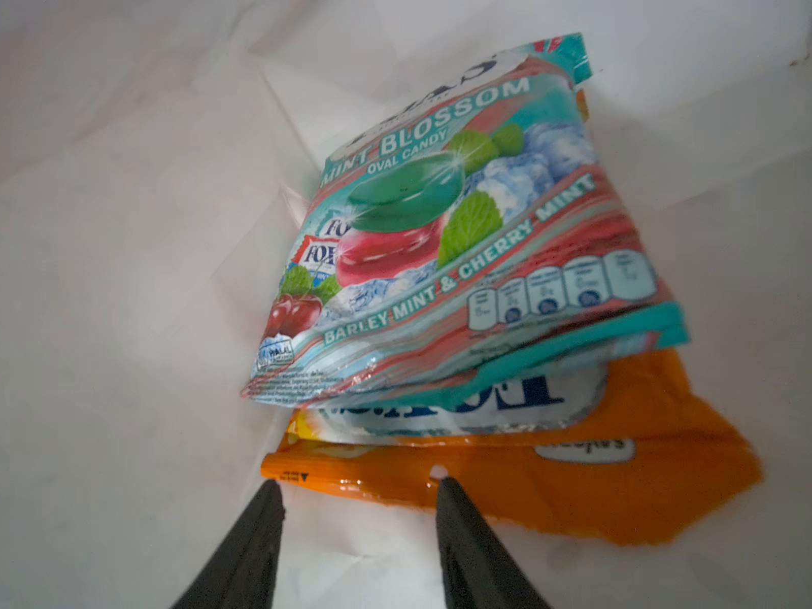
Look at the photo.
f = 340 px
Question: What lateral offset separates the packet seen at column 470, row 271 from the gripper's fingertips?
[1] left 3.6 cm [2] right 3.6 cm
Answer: 2

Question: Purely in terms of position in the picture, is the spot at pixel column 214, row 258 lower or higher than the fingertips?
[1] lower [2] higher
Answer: 2

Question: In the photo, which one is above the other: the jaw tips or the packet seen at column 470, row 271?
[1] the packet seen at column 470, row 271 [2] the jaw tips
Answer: 1

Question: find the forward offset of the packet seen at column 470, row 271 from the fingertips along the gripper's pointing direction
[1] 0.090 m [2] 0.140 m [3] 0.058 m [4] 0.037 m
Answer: 4

